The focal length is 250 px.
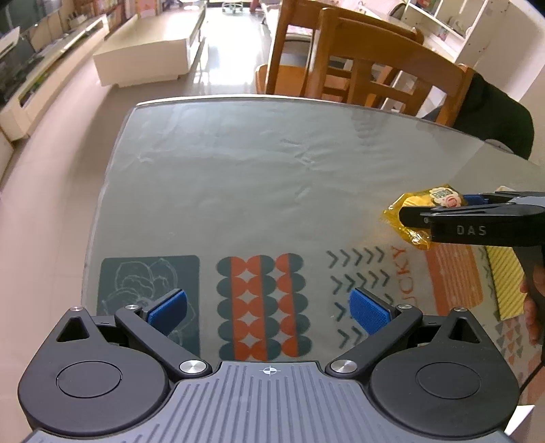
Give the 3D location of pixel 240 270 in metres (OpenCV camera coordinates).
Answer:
(-0.026, 0.033, 0.226)

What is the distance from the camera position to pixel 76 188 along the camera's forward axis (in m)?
1.079

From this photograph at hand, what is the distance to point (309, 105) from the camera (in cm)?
34.3

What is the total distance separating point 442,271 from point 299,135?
246 mm

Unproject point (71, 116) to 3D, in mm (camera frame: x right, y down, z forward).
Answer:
(-1477, -867, 1311)

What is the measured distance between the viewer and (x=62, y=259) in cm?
91.6

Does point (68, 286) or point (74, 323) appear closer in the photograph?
point (74, 323)

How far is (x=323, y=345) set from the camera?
0.205m

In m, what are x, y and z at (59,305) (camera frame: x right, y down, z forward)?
(-0.952, 0.329, 0.824)

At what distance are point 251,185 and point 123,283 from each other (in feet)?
0.536

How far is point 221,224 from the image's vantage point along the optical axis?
24.2 cm

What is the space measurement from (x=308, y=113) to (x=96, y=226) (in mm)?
308

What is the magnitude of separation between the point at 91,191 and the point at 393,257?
137.8cm

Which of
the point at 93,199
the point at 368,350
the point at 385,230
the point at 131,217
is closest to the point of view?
the point at 368,350

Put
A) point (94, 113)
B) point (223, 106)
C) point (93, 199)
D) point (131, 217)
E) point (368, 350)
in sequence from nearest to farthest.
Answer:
1. point (368, 350)
2. point (131, 217)
3. point (223, 106)
4. point (93, 199)
5. point (94, 113)

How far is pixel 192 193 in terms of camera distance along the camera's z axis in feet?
0.831

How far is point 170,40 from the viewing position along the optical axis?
1.196m

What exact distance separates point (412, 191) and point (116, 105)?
1849mm

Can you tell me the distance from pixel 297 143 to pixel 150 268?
221mm

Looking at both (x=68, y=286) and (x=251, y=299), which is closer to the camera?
(x=251, y=299)

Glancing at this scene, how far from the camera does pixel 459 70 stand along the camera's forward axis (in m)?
0.384

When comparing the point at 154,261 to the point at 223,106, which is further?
the point at 223,106

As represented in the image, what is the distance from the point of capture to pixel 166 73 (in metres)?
1.443
